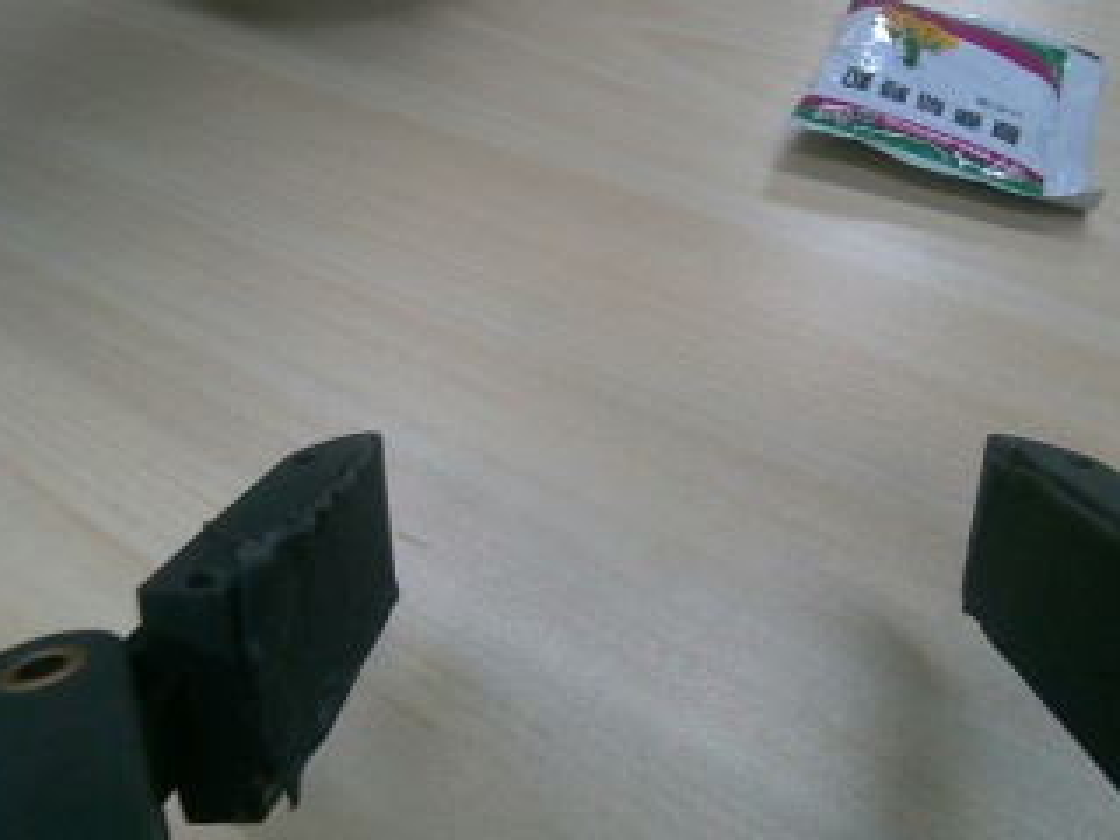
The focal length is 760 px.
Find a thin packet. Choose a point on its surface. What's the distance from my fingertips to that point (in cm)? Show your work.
Where the fingertips would meet: at (668, 464), depth ≈ 11.2 cm
Thin packet: at (960, 92), depth ≈ 18.1 cm
Ahead = object depth - fingertip depth = 18.1 - 11.2 = 6.9 cm
Right of the fingertips ≈ 7.6 cm
Down from the fingertips ≈ -8.5 cm
Total distance = √(ahead² + right² + down²) = √(6.9² + 7.6² + (-8.5)²) = 13.3 cm
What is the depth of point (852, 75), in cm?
18.0
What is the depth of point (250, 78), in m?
0.199
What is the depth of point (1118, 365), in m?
0.144
